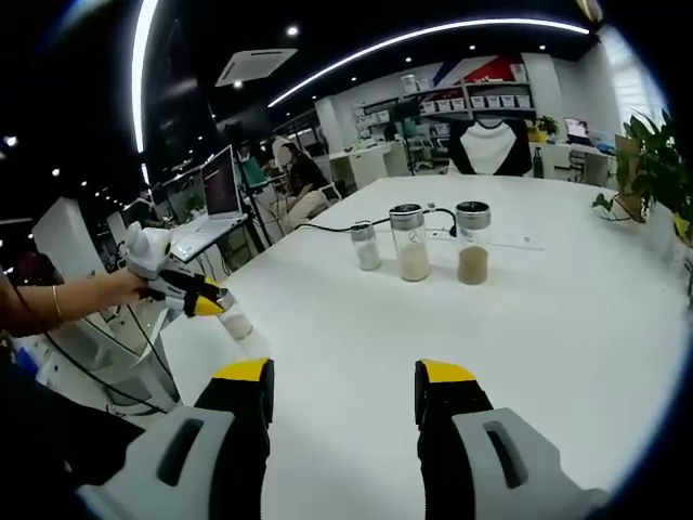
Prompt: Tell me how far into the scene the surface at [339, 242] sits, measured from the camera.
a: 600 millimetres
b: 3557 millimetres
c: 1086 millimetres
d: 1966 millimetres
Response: a: 600 millimetres

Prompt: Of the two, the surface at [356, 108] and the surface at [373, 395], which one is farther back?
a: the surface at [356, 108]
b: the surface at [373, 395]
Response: a: the surface at [356, 108]

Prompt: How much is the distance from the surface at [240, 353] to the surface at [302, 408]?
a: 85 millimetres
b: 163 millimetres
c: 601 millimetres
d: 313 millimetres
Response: b: 163 millimetres

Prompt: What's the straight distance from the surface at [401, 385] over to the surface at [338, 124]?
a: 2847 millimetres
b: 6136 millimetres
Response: b: 6136 millimetres

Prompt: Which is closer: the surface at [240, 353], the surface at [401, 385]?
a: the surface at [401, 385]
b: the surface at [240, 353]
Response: a: the surface at [401, 385]

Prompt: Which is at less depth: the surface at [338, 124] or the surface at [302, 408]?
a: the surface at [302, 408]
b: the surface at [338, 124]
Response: a: the surface at [302, 408]

